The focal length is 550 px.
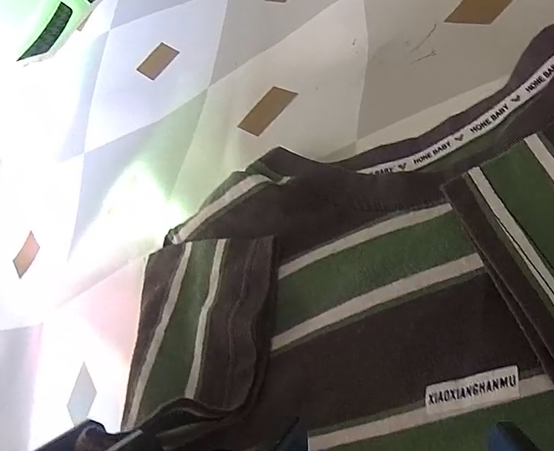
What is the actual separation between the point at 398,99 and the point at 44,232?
0.429 metres

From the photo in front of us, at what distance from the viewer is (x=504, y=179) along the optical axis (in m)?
0.206

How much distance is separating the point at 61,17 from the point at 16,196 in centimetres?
31.3

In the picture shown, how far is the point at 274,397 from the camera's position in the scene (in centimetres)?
24.7

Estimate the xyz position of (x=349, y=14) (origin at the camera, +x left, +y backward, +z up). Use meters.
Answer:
(-0.049, -0.404, 0.164)

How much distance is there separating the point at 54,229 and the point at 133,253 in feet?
0.628

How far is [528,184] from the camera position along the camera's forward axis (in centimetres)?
19.9

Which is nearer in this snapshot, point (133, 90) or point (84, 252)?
point (84, 252)

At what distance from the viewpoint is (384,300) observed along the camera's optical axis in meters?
0.225

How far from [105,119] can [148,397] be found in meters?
0.392

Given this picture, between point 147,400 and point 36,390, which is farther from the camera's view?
point 36,390

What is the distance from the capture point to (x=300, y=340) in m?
0.249

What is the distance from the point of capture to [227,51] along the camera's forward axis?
20.65 inches

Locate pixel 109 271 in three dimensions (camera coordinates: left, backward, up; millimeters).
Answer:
(139, -441, -34)

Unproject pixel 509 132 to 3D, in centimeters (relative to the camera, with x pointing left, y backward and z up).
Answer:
(-9.7, -21.9, 4.2)

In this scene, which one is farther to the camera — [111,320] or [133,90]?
[133,90]

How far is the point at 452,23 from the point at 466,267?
18.7 cm

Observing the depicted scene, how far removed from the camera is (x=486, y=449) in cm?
17.2

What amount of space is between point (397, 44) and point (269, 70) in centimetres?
13.0

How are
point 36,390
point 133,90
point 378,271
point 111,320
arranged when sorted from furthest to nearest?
point 133,90 > point 36,390 > point 111,320 > point 378,271

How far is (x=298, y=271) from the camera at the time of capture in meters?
0.261

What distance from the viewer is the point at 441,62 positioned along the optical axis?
299 mm

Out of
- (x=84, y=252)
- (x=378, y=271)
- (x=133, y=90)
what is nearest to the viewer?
(x=378, y=271)
